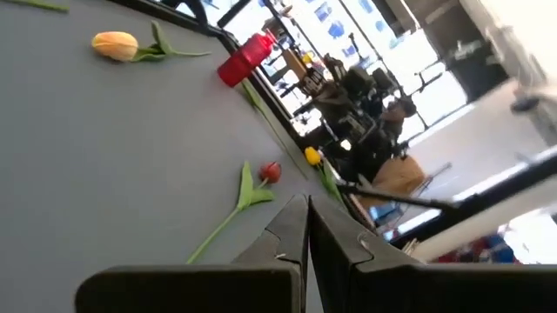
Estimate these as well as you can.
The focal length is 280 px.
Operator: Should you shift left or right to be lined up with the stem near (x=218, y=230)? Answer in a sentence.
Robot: With respect to the fingers, the stem near (x=218, y=230) is located on the left.
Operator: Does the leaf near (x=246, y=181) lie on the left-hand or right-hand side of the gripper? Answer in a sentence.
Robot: The leaf near (x=246, y=181) is positioned to the gripper's left.
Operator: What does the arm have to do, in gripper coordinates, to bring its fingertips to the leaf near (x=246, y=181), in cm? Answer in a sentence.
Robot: The fingertips will meet the leaf near (x=246, y=181) after a gripper-frame move of 6.1 cm to the left, 11.4 cm down and 27.7 cm forward.
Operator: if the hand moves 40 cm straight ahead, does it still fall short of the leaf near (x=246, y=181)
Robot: no
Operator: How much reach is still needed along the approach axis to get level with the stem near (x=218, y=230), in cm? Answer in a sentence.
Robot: Only counting the approach direction, the stem near (x=218, y=230) is forward of the fingertip plane by 16.6 cm.
